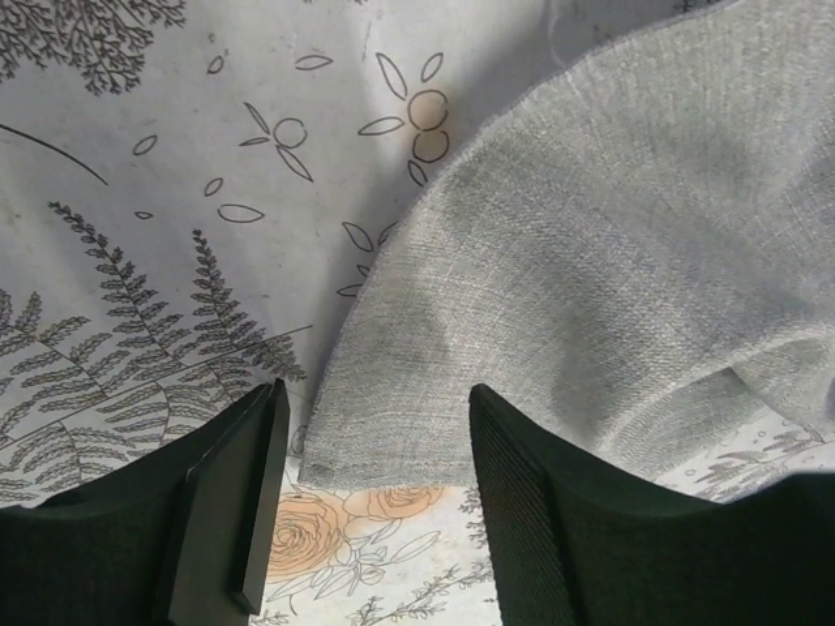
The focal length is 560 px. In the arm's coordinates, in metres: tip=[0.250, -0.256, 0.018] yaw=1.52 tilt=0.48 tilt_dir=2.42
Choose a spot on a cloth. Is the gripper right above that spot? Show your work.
Cloth: at (654, 266)
Spot straight below the gripper: (367, 376)
Error right in the image ≈ 0.069 m
Error up in the image ≈ 0.033 m
Image right, in the arm's axes = (cos(yaw), sin(yaw)) = (cos(1.52), sin(1.52)) = (0.051, 0.999)
Image up, in the arm's axes = (-sin(yaw), cos(yaw)) = (-0.999, 0.051)
Move = error right × image right + error up × image up = 0.069 × (0.051, 0.999) + 0.033 × (-0.999, 0.051) = (-0.029, 0.071) m
Target = tip + move = (0.250, -0.256) + (-0.029, 0.071) = (0.221, -0.185) m
Length of the move = √((-0.029)² + 0.071²) = 0.077 m
Lined up (within 0.02 m)? 0.077 ≥ 0.02, so no
